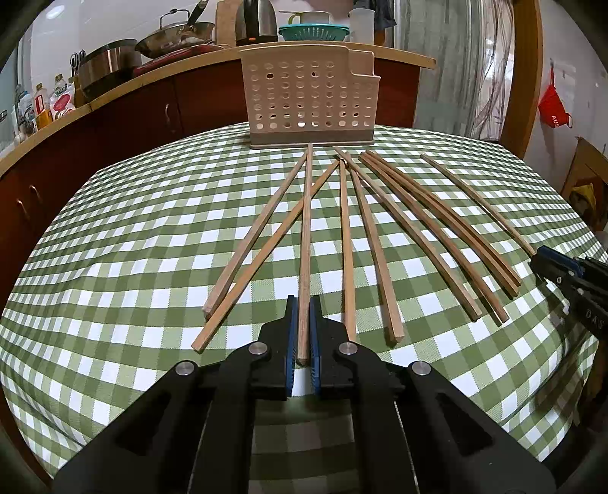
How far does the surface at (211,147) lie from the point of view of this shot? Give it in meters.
approximately 0.330 meters
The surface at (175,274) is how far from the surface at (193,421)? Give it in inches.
approximately 4.8 inches
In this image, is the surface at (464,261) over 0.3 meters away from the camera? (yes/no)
no
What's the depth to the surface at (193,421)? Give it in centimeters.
approximately 4.6 centimeters
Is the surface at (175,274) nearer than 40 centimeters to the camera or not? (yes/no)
yes
